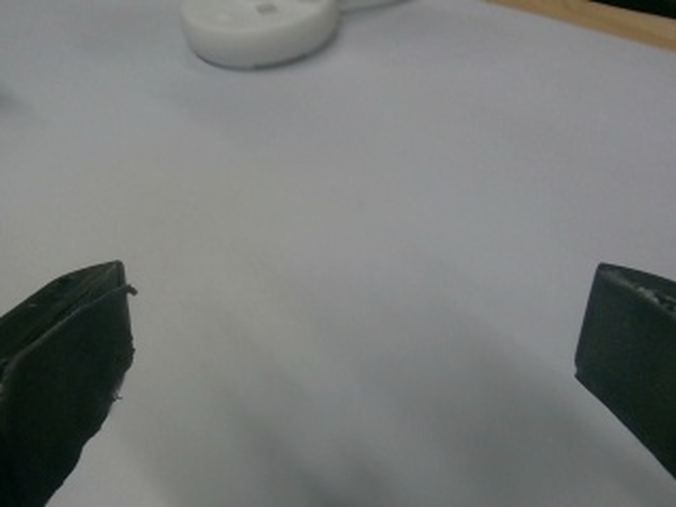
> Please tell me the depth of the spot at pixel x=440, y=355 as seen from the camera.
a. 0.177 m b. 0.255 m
a. 0.177 m
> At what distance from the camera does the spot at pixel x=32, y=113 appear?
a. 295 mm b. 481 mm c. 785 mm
a. 295 mm
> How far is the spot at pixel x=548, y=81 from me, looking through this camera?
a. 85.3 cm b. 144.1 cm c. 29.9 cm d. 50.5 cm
c. 29.9 cm
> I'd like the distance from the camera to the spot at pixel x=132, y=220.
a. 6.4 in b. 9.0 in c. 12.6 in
b. 9.0 in
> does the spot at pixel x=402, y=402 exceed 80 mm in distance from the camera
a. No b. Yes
b. Yes
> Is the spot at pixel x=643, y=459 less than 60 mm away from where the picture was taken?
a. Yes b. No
b. No
